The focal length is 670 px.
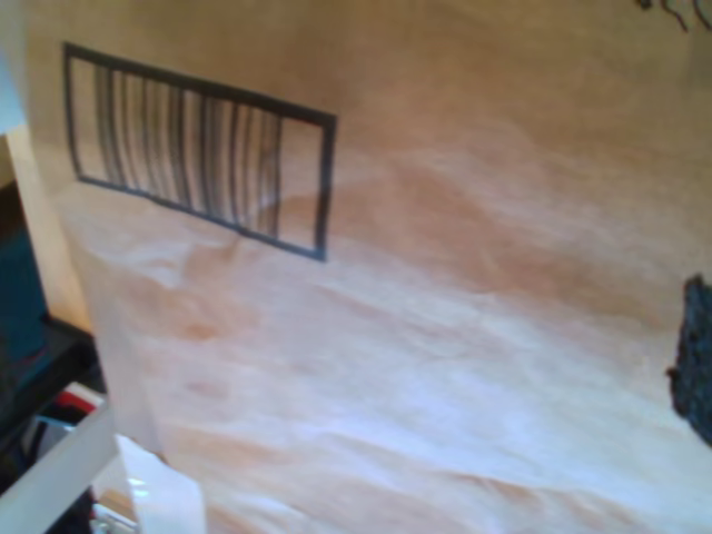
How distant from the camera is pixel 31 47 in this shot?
21.5cm
